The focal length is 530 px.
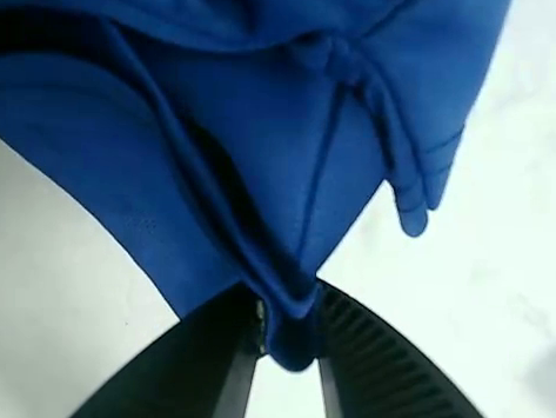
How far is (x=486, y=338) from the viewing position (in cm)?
16.8

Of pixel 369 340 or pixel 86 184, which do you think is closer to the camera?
pixel 369 340

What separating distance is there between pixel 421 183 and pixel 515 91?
0.101 feet

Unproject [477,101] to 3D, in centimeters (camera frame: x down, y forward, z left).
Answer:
(-2.5, 12.5, -4.7)

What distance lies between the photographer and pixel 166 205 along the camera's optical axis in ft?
0.475

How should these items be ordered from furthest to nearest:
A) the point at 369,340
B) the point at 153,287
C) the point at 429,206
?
the point at 153,287, the point at 429,206, the point at 369,340

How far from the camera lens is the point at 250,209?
134 millimetres

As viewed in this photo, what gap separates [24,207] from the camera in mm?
168

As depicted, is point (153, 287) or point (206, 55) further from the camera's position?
point (153, 287)

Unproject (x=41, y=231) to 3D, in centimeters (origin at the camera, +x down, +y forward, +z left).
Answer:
(0.7, 17.2, 7.4)

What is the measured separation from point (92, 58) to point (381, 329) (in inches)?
3.54

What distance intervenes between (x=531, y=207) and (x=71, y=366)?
174 millimetres

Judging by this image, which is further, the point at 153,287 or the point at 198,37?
the point at 153,287

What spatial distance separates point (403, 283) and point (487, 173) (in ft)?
0.142

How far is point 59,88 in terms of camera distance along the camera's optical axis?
5.21 inches

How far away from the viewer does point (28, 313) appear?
19.7cm

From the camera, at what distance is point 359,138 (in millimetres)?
128

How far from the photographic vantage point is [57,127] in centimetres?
13.8

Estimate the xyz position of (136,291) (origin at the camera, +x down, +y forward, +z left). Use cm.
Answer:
(2.7, 18.1, 4.7)

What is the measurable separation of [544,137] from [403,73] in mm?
40

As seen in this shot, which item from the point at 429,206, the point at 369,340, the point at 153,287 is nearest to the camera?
the point at 369,340

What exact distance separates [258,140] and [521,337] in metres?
0.106

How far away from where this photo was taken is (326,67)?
0.120 m
